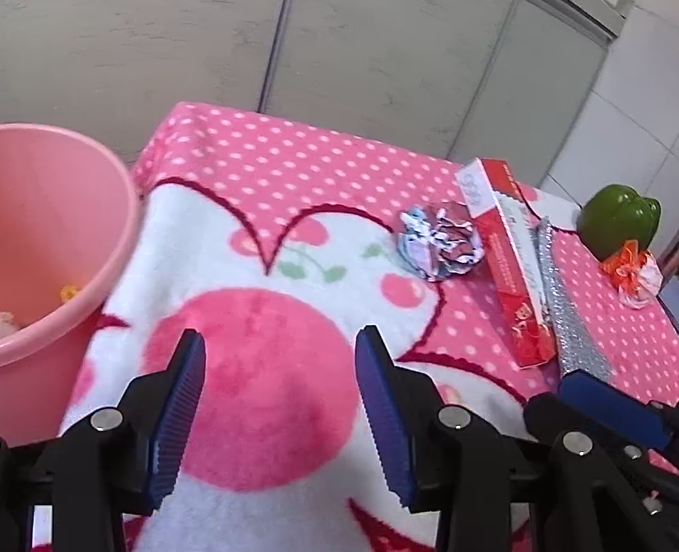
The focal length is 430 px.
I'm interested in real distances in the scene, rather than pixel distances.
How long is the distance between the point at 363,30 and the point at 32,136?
46.1cm

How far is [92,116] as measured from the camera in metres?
0.462

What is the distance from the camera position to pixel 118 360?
0.161 metres

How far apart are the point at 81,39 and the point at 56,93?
81 mm

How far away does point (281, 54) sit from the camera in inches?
20.17

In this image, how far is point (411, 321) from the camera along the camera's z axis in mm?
251

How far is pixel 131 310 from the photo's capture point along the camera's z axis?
0.180 metres

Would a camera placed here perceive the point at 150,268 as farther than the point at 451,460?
Yes

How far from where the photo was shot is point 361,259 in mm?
275

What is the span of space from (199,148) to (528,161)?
0.848 meters

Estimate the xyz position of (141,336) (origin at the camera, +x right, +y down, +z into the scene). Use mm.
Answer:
(-87, 29, 175)

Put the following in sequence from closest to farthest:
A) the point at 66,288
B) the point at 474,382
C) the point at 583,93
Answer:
the point at 474,382 < the point at 66,288 < the point at 583,93

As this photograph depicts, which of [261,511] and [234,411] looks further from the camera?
[234,411]

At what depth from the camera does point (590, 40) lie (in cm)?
70.0

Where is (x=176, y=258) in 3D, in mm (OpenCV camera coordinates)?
(-87, -8, 216)

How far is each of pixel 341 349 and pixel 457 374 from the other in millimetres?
70

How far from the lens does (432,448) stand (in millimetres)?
79

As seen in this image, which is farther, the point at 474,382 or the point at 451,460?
the point at 474,382

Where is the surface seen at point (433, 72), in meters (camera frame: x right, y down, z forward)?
(0.162, -0.326, 0.629)

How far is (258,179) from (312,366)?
6.05 inches

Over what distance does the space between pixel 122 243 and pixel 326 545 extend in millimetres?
174

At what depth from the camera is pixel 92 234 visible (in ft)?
0.987

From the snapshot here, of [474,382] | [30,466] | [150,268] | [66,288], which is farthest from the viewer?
[66,288]
